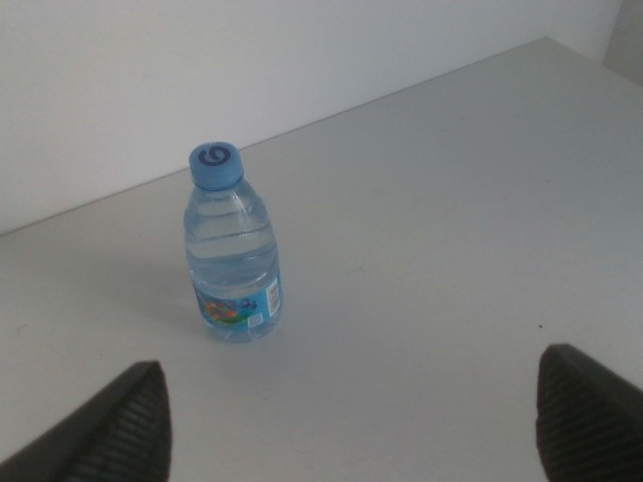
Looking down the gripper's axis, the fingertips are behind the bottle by 0.268 m.
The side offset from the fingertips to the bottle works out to 0.075 m to the left.
